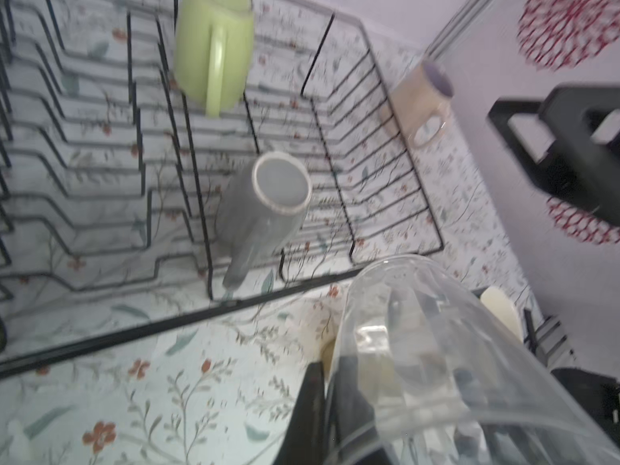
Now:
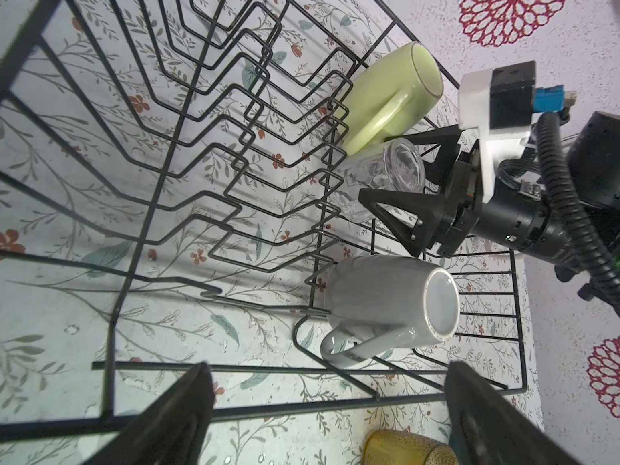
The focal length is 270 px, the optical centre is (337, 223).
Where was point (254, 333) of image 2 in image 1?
[165, 306]
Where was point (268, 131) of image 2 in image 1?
[114, 124]
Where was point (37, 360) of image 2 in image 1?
out of view
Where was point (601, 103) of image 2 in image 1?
out of view
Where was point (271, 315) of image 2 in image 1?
[181, 285]
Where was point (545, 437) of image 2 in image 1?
on the gripper
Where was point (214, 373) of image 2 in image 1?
[133, 352]
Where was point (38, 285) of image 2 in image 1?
out of view
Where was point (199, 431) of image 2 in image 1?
on the gripper
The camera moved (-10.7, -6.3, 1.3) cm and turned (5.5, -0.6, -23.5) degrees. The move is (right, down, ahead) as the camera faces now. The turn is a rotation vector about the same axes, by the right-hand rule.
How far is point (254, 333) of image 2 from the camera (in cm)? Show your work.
Same point in image 1: (165, 306)
Lens distortion: small, but non-square pixels can throw off triangulation
Depth: about 23.8 cm
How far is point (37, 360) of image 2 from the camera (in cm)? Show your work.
Same point in image 1: out of view, so can't triangulate
Depth: about 15.9 cm
